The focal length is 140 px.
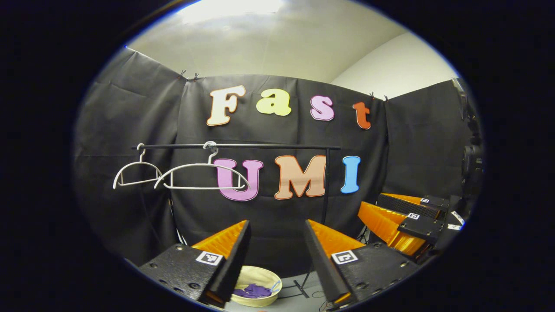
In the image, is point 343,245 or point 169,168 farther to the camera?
point 169,168

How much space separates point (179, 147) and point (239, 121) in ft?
1.545

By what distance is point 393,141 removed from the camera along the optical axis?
0.806 meters

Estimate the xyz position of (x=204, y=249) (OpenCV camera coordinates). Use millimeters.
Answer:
(-59, 83, 78)

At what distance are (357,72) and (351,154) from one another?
1.454 metres

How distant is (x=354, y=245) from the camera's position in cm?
8.2

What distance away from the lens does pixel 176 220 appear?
2.225 feet

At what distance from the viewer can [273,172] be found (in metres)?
0.818

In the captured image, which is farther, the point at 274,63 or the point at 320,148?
the point at 274,63

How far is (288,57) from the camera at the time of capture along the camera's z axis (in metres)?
1.489

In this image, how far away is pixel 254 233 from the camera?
2.530 feet

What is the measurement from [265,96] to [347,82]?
4.782 ft

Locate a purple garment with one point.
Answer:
(251, 290)

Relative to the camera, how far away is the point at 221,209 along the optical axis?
2.508 ft

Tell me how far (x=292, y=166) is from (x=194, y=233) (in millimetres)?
856

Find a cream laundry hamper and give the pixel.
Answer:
(262,272)

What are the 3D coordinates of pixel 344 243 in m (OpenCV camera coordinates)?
(0.057, 0.082, 0.088)

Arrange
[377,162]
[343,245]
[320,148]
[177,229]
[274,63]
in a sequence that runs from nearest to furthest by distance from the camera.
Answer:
[343,245], [320,148], [177,229], [377,162], [274,63]

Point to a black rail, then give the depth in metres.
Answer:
(260, 146), 0.489 metres

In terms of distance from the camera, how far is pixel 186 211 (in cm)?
71.4
